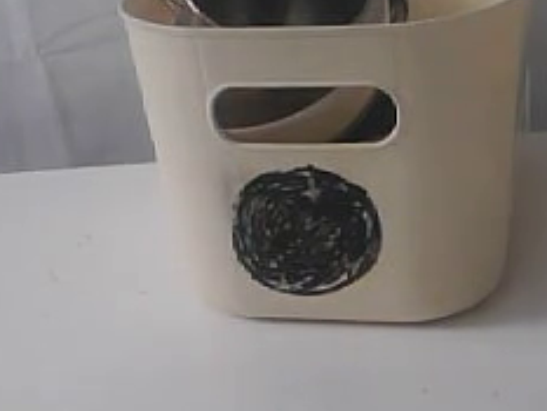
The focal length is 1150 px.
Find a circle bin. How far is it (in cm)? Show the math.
Pixel: (383, 231)
Opposite edges: (146, 108), (515, 108)
Size in pixels = 515 - 146 = 369 px
Actual size ≈ 15.5 cm
Depth = focal length · actual size / size in pixels = 1150 · 15.5 / 369 = 48.3 cm
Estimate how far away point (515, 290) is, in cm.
54.6
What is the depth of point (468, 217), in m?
0.496
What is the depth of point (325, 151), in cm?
47.5
